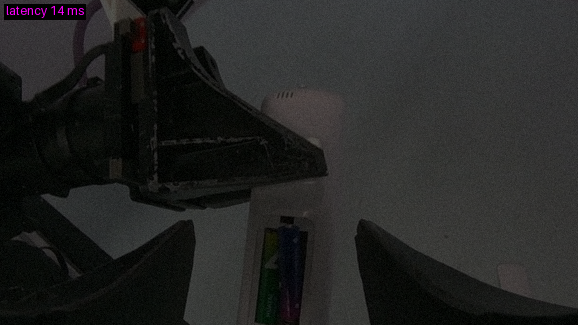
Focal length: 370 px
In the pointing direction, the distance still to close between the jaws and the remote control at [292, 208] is 1.0 inches.
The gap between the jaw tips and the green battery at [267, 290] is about 1.9 inches.
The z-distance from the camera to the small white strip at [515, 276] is 15.4 inches.
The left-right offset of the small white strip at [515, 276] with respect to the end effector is 10.0 inches right.
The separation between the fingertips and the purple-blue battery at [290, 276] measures 1.5 inches.
